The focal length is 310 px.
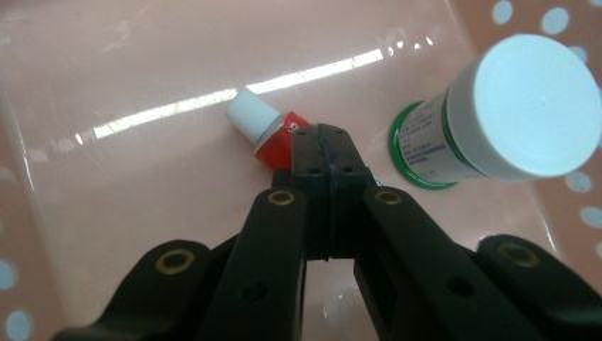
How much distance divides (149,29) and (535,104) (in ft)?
0.446

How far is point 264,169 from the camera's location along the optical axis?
0.406 feet

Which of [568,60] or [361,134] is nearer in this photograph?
[568,60]

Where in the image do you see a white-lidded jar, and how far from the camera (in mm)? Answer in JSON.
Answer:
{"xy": [497, 118], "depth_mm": 80}

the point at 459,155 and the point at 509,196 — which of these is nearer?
the point at 459,155

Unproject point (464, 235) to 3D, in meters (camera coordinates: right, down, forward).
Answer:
(0.071, 0.028, 0.133)

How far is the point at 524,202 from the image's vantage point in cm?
13.9

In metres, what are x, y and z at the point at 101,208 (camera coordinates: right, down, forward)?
(-0.073, 0.014, 0.112)

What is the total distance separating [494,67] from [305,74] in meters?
0.071

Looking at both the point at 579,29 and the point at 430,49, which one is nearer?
the point at 579,29

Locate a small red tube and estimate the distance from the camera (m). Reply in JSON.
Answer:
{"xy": [274, 139], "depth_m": 0.103}

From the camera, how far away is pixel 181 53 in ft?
0.405

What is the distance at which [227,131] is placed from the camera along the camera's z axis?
0.123 metres

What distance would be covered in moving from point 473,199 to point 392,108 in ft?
0.177

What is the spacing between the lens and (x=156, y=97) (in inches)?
4.72

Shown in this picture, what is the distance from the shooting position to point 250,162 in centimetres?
12.3

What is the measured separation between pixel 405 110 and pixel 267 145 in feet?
0.218

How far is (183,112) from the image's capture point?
0.121 meters

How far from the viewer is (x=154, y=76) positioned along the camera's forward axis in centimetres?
12.1
